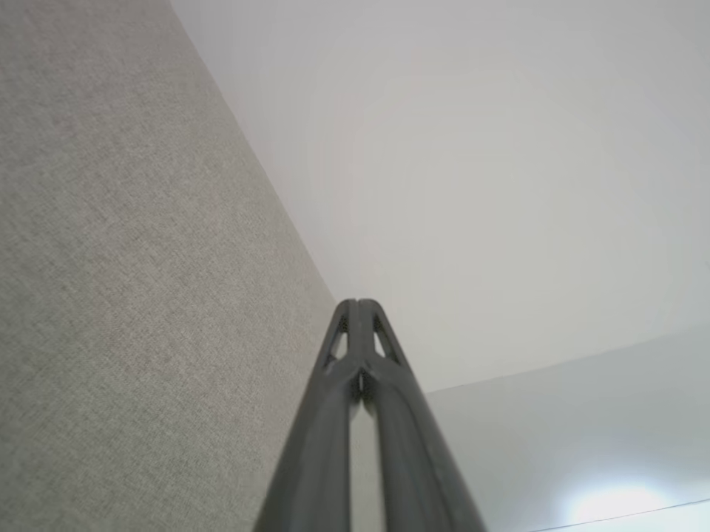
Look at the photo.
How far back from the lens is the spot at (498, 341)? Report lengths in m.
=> 0.792 meters
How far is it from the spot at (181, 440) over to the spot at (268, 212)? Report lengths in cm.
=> 24.5 centimeters
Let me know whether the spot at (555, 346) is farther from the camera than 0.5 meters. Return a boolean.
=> True
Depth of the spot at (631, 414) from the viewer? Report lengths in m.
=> 0.846 meters
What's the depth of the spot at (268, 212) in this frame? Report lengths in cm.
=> 39.2 centimeters
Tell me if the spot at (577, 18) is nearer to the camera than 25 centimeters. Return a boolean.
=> False
